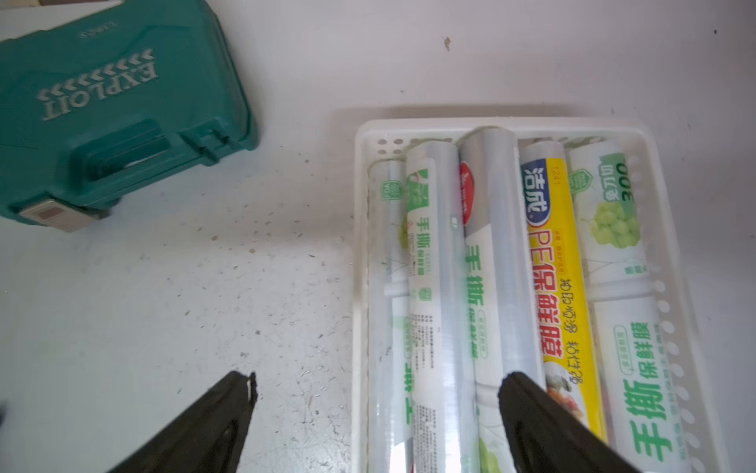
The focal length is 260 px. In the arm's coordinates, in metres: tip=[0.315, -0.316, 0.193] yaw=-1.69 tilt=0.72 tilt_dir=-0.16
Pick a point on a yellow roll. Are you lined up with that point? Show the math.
Yellow roll: at (560, 287)
Spot straight below the gripper: (373, 340)
Offset right in the picture ≈ 0.142 m
Offset up in the picture ≈ 0.038 m
Picture right, in the arm's axes = (cos(yaw), sin(yaw)) = (cos(-1.69), sin(-1.69)) = (-0.119, -0.993)
Picture up, in the arm's axes = (-sin(yaw), cos(yaw)) = (0.993, -0.119)
Move = offset right × picture right + offset up × picture up = 0.142 × (-0.119, -0.993) + 0.038 × (0.993, -0.119) = (0.021, -0.146) m
New position = tip + move = (0.315, -0.316) + (0.021, -0.146) = (0.336, -0.462) m
Length of the move = √(0.021² + (-0.146)²) = 0.148 m
Lined up (within 0.02 m)? 0.148 ≥ 0.02, so no
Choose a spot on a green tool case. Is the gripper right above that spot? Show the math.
Green tool case: at (102, 123)
Spot straight below the gripper: (373, 340)
Offset right in the picture ≈ -0.263 m
Offset up in the picture ≈ 0.190 m
Picture right, in the arm's axes = (cos(yaw), sin(yaw)) = (cos(-1.69), sin(-1.69)) = (-0.119, -0.993)
Picture up, in the arm's axes = (-sin(yaw), cos(yaw)) = (0.993, -0.119)
Move = offset right × picture right + offset up × picture up = -0.263 × (-0.119, -0.993) + 0.190 × (0.993, -0.119) = (0.220, 0.239) m
New position = tip + move = (0.315, -0.316) + (0.220, 0.239) = (0.535, -0.077) m
Length of the move = √(0.220² + 0.239²) = 0.325 m
Lined up (within 0.02 m)? 0.325 ≥ 0.02, so no
